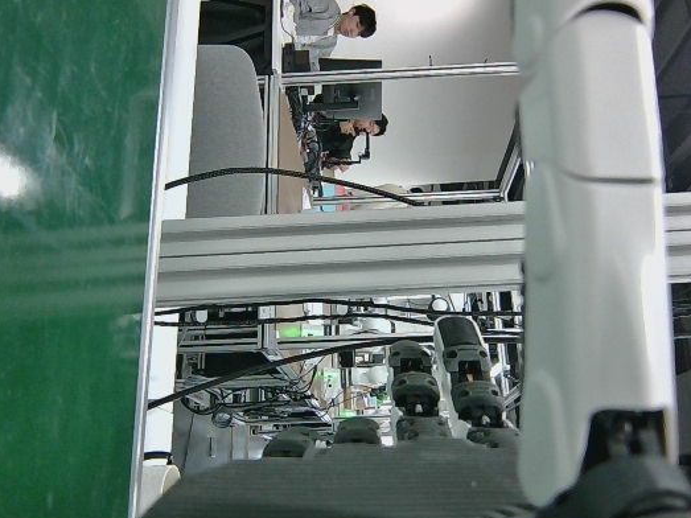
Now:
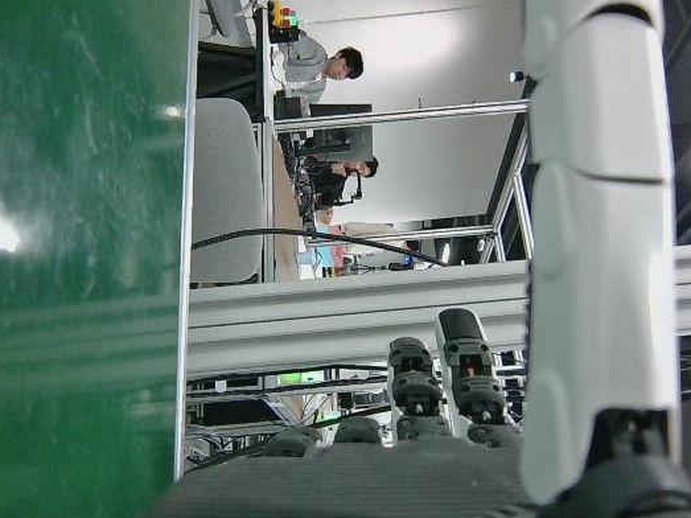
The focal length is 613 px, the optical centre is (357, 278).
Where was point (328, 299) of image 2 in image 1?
[309, 233]
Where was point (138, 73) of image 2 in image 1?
out of view
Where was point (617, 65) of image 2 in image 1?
moved
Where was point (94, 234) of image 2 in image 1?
[51, 129]
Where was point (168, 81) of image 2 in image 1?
out of view
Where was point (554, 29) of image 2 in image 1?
on the gripper
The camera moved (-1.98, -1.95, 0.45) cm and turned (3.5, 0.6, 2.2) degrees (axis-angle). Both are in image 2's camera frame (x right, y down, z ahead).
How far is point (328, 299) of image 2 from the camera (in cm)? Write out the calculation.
Match in image 1: (309, 233)
Lens distortion: small
With the camera's turn undone = (309, 233) rotated by (-3.5, -0.6, -2.2) degrees = (302, 272)
Parallax in y = 272 - 299 = -27 px
Pixels from centre = 272 - 278 = -6 px
Depth = (focal length · move down - pixels from centre · move ahead) / parallax = (613 · (-1.95) - (-6) · 0.45) / (-27) = (-1195.35 - (-2.7)) / (-27) = -1192.65 / (-27) = 44.2 cm
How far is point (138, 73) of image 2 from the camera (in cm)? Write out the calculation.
Match in image 1: out of view, so can't triangulate
Depth by eye ≈ 26.3 cm
